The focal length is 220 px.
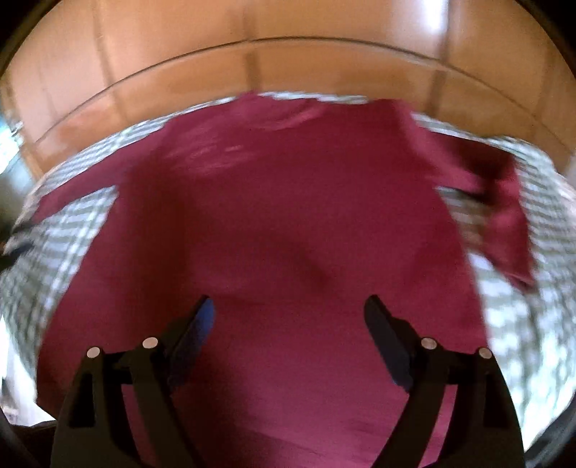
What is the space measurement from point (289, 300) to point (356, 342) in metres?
0.057

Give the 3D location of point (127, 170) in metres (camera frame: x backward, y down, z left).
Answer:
(-0.292, -0.120, 0.264)

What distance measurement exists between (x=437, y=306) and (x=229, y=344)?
15.5 cm

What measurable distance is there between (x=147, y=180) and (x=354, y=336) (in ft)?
1.020

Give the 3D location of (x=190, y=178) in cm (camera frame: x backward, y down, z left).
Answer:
(-24.8, -7.8, 11.5)

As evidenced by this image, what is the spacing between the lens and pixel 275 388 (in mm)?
124

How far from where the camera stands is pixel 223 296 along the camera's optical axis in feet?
0.535

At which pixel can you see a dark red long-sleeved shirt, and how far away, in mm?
(281, 230), 191 mm

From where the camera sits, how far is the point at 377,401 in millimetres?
113

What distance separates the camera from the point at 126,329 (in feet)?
0.490

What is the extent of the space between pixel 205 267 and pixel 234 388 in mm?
101

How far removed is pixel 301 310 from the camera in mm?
151

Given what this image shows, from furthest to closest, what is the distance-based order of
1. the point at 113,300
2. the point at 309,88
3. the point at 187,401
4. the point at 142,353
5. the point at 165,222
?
the point at 309,88 → the point at 165,222 → the point at 113,300 → the point at 187,401 → the point at 142,353

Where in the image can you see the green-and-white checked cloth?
(68,238)

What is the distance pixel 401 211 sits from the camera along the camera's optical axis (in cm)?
18.6

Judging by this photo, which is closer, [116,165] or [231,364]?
[231,364]

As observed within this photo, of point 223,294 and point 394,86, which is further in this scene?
point 394,86

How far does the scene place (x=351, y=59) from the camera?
32.7 cm

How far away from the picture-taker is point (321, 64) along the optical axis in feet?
1.138
